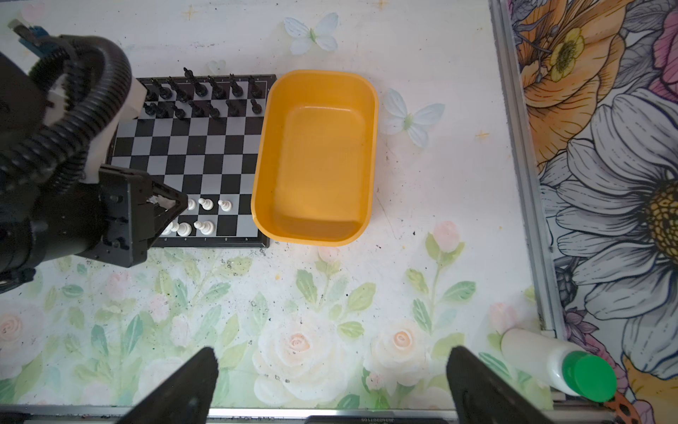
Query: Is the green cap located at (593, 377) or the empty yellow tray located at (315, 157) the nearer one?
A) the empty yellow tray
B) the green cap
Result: B)
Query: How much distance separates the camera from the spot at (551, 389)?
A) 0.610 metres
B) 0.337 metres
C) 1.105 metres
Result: B)
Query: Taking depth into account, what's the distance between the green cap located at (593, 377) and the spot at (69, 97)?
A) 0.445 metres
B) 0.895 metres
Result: A)
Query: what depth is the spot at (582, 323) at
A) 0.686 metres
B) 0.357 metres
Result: B)
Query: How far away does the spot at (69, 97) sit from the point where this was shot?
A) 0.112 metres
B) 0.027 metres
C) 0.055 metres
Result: A)
